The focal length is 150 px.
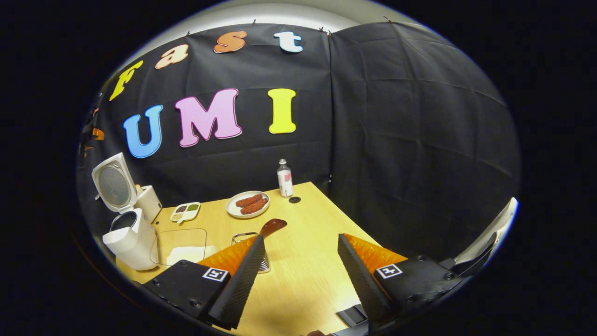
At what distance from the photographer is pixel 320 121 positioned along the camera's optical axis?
93.2 cm

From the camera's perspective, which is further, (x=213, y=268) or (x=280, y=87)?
(x=280, y=87)

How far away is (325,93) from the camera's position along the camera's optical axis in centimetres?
88.4

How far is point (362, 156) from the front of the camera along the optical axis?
33.36 inches

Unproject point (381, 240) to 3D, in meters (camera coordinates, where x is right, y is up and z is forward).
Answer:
(0.554, -0.530, 0.806)

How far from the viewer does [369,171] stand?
0.831 metres

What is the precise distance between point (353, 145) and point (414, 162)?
39.6 centimetres

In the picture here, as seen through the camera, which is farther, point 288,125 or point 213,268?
point 288,125

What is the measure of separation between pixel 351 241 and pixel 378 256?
35mm

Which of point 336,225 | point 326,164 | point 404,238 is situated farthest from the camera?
point 326,164

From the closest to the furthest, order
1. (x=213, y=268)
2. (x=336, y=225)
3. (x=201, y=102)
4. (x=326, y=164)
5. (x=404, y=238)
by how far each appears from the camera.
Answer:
(x=213, y=268) → (x=336, y=225) → (x=201, y=102) → (x=404, y=238) → (x=326, y=164)

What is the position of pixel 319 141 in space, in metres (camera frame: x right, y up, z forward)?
(0.128, 0.228, 0.972)

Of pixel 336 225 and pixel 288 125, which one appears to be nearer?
pixel 336 225

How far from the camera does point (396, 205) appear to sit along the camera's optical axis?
71.3 cm

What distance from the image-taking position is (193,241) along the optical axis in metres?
0.384

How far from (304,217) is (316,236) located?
4.51 inches

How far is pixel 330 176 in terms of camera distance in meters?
1.101

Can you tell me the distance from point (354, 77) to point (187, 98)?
99.7cm

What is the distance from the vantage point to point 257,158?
2.716 ft

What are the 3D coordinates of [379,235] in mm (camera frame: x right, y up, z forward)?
(534, -491, 821)

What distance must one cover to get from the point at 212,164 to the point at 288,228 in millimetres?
575

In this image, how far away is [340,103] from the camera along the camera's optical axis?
0.877m

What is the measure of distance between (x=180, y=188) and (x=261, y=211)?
56.5cm
